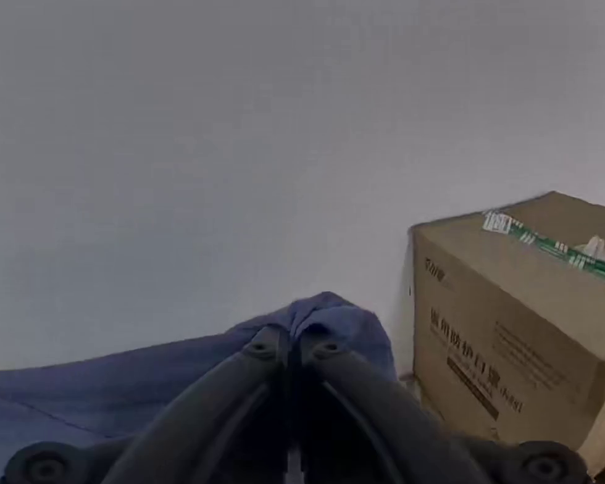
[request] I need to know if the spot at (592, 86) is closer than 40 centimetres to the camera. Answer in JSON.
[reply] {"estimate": false}
